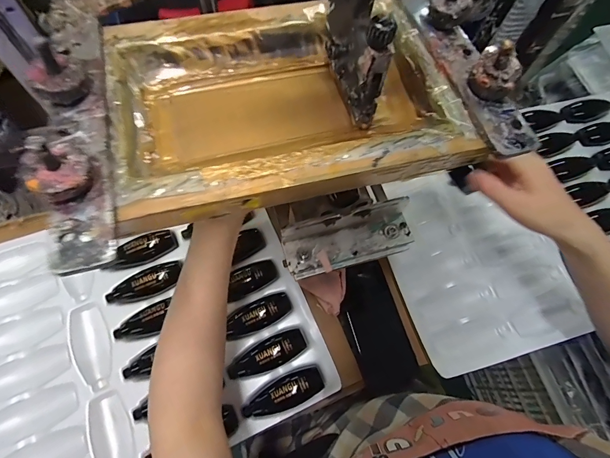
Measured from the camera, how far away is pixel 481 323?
47.0cm

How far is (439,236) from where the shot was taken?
20.37 inches

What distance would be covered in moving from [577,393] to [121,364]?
104.6cm

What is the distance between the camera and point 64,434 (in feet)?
1.292

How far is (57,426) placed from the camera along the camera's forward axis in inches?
15.61

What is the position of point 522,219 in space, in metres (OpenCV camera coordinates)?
(0.208, -0.009, 0.323)

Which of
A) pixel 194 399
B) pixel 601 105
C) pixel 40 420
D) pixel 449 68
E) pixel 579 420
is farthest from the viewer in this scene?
pixel 579 420

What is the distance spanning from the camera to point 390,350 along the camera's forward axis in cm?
60.1

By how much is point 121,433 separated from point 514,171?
522 mm

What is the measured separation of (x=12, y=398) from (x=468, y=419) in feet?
1.660

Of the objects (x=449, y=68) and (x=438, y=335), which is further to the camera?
(x=438, y=335)

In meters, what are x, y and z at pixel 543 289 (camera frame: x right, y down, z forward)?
(0.357, 0.090, 0.504)

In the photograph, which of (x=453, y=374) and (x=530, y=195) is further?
(x=453, y=374)

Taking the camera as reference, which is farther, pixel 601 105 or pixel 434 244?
pixel 601 105

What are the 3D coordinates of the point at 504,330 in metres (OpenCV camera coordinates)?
(0.274, 0.139, 0.464)

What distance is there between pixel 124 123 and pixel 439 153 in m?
0.202

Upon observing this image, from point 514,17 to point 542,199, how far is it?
138.9 cm

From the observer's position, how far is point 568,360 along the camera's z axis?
0.863 m

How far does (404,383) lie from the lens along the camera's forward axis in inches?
22.80

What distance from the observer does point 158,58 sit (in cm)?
24.9

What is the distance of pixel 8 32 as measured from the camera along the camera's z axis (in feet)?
1.086

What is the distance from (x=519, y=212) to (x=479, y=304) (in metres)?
0.207

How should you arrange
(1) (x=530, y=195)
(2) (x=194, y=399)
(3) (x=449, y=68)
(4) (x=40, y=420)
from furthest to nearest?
(4) (x=40, y=420) → (1) (x=530, y=195) → (2) (x=194, y=399) → (3) (x=449, y=68)
